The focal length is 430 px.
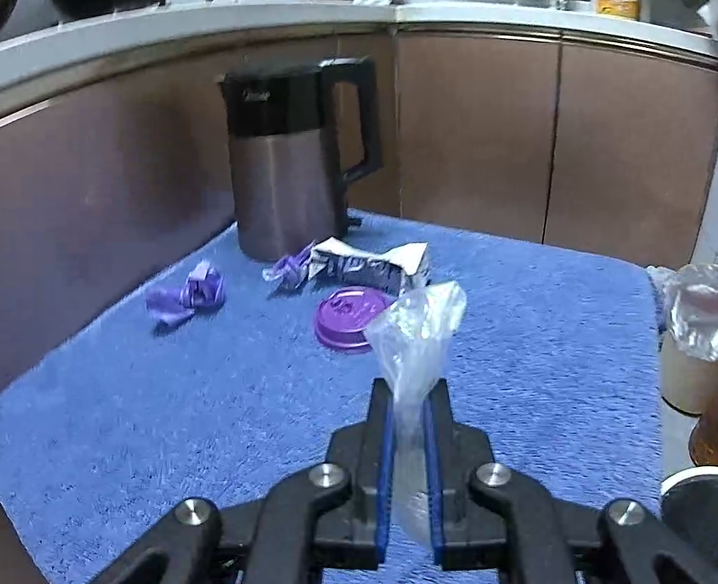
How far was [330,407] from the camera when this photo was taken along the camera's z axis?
0.342 m

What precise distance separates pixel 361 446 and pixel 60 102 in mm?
496

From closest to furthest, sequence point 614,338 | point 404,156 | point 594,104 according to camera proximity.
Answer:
point 614,338
point 594,104
point 404,156

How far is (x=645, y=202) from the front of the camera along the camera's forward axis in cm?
94.1

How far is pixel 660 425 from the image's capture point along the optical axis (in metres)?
0.273

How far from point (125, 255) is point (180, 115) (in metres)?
0.204

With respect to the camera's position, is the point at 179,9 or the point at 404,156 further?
the point at 404,156

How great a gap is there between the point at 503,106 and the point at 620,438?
3.145ft

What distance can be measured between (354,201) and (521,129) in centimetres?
47.5

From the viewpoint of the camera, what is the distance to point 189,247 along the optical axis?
610mm

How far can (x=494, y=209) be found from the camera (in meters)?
1.174

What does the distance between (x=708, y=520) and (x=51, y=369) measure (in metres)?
0.866

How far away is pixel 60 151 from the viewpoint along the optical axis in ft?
1.265

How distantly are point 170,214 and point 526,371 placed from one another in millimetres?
494

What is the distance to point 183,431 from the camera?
327 millimetres

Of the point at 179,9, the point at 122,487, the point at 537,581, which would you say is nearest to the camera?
the point at 537,581

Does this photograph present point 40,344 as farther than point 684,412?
No

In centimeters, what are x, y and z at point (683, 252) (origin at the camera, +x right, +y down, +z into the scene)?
(89.3, -10.3, 95.0)

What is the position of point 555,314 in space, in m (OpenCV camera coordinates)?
(0.199, 0.025, 0.409)

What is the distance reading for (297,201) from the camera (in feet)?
1.696

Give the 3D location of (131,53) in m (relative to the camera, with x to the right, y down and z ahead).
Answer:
(-0.294, -0.288, 0.425)

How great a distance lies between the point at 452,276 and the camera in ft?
1.592

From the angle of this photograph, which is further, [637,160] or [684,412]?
[637,160]
